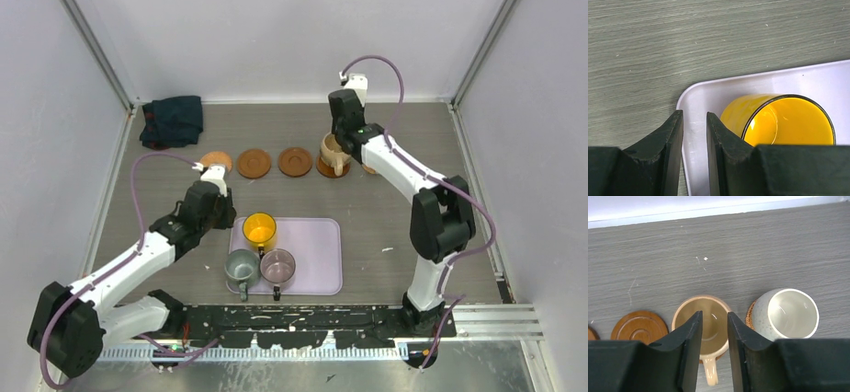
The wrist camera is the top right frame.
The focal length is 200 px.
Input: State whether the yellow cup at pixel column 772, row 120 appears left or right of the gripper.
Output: right
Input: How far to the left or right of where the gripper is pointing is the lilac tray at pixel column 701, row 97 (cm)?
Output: right by 0.8
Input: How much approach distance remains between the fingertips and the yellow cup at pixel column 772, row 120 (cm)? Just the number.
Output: 4.7
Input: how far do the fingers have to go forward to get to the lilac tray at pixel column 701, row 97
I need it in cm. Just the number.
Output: 6.5
